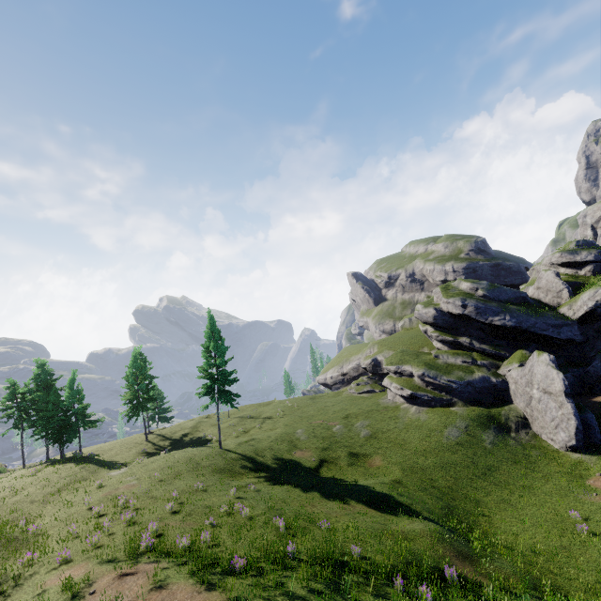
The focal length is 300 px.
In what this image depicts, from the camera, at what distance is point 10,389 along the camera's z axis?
40719 millimetres

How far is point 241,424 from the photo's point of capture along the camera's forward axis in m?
44.3

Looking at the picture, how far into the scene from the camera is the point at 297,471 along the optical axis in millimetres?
28047

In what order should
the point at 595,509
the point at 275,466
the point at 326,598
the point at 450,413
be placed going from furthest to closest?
the point at 450,413
the point at 275,466
the point at 595,509
the point at 326,598

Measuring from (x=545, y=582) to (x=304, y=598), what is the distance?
13979 mm

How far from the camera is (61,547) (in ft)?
56.5

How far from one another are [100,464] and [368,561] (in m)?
30.7

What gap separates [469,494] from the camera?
81.3 feet

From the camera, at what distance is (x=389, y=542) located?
16328mm

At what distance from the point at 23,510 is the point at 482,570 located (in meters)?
32.3

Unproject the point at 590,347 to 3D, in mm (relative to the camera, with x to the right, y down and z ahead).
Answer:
(33110, 5420, 34344)

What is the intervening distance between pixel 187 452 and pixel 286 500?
1481 centimetres

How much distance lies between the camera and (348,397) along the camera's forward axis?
48250 millimetres

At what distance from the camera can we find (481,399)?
3603cm

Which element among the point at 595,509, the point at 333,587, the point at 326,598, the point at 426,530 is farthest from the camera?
the point at 595,509

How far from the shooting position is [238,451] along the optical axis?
1265 inches

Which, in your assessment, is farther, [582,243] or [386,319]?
[386,319]

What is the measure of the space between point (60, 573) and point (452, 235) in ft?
265

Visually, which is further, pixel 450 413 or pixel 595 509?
pixel 450 413

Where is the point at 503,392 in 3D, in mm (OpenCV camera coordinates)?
(24420, 10997, 36094)

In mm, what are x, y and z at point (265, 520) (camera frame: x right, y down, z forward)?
(-2172, 13580, 18531)

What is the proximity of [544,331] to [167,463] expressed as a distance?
43.3 metres
